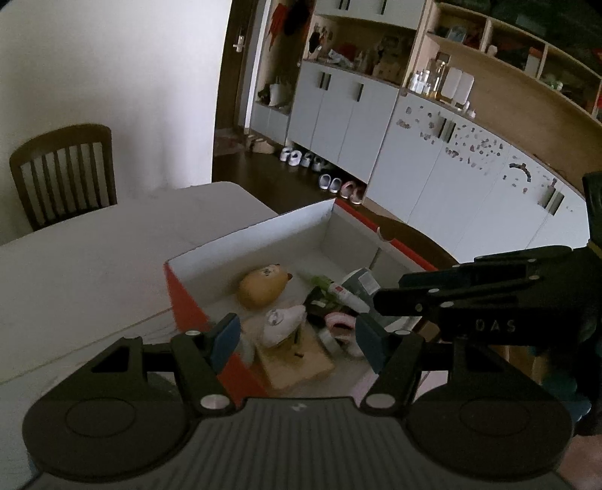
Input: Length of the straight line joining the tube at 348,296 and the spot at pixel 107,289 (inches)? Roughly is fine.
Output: 14 inches
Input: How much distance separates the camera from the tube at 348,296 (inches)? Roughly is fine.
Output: 14 inches
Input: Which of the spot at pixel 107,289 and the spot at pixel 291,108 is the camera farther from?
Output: The spot at pixel 291,108
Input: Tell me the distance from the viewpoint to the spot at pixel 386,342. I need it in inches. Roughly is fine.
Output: 4 inches
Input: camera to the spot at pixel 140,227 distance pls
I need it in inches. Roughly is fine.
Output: 18 inches
